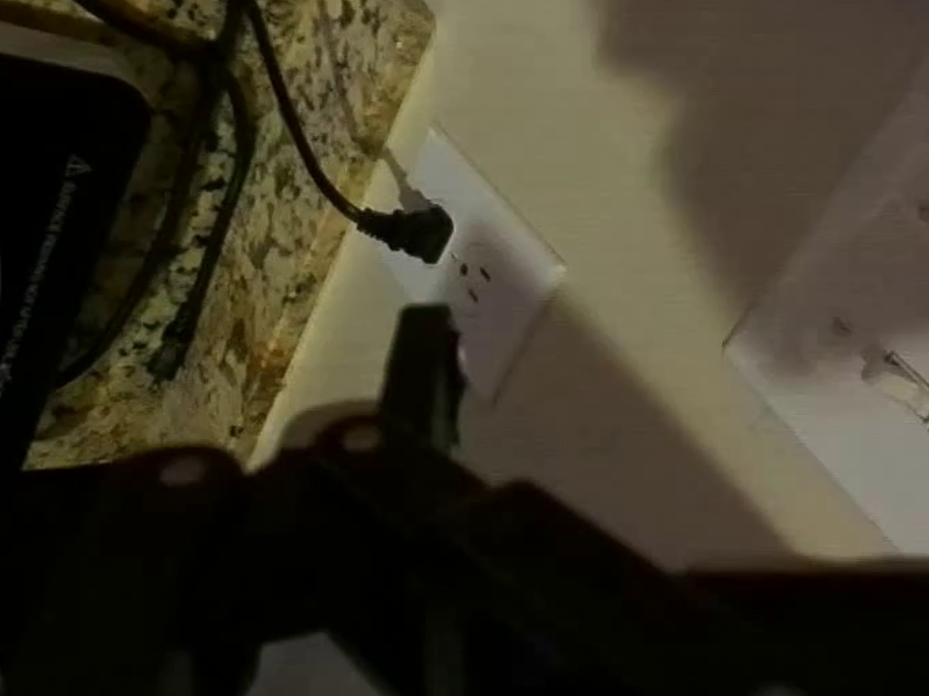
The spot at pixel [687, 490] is three hundred fifty-nine millimetres above the counter.
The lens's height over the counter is five hundred fifteen millimetres.
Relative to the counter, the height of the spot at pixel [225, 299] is twenty-five millimetres.
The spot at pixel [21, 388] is fifty-five millimetres above the counter.
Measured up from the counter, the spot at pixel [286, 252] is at seventy-four millimetres.
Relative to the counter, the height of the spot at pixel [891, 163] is three hundred fifty-nine millimetres.
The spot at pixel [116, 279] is zero millimetres above the counter.
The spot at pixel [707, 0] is two hundred fifty-nine millimetres above the counter.
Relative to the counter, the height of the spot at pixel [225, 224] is zero millimetres.
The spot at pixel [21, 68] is sixty-two millimetres above the counter.
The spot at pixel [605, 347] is two hundred ninety-four millimetres above the counter.
